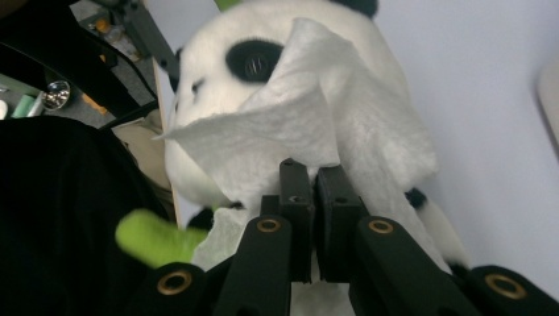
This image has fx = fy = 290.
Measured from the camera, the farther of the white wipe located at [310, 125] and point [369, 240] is the white wipe located at [310, 125].
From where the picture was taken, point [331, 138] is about 0.096 m away.
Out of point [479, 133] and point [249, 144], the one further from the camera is point [479, 133].
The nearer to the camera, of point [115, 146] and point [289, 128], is point [289, 128].
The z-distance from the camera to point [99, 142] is 0.366 m.
